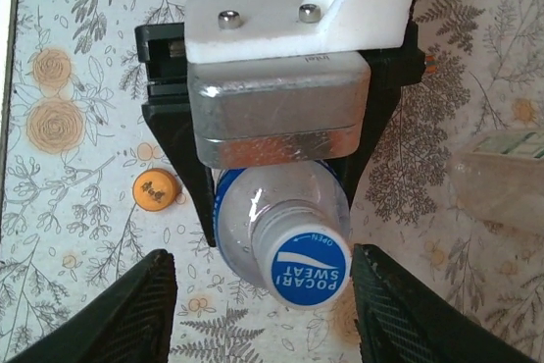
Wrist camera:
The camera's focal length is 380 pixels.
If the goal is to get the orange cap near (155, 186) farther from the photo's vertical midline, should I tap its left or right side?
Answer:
right
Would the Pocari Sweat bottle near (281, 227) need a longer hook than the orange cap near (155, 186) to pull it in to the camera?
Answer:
no
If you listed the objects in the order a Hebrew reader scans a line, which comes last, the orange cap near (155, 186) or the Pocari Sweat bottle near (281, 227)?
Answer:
the orange cap
